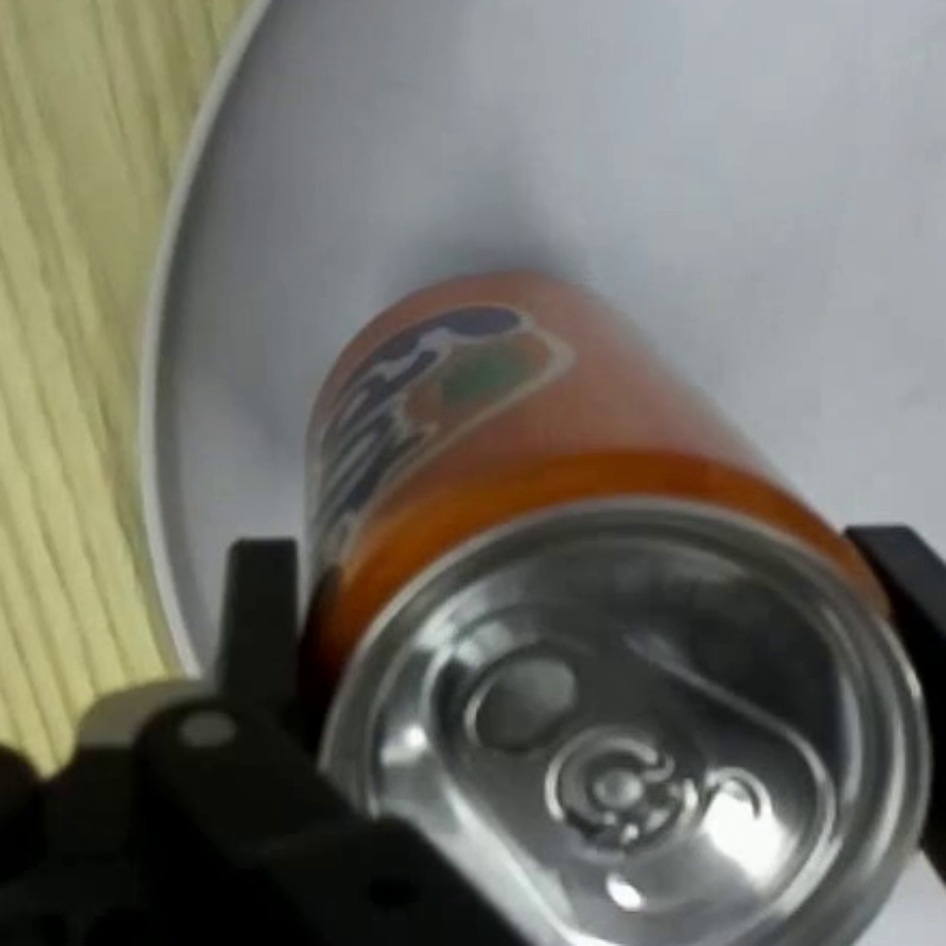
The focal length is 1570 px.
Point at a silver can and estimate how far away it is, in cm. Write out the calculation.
Pixel: (628, 690)
Opposite edges: (438, 560), (880, 905)
Apparent size = √((880 - 438)² + (905 - 560)²) = 561 px
Actual size ≈ 4.9 cm
Distance = focal length · actual size / apparent size = 1570 · 4.9 / 561 = 13.7 cm
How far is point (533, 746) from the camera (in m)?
0.141
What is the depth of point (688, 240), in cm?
24.4
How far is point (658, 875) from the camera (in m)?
0.141
